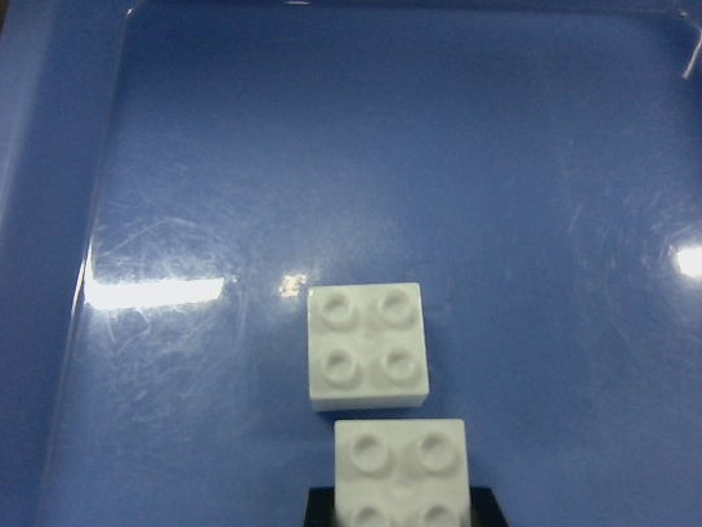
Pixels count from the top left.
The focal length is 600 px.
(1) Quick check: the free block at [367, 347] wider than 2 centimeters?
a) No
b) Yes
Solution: b
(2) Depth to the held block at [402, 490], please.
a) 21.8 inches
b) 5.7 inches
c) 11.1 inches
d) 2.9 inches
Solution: b
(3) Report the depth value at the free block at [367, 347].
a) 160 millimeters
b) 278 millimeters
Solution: a
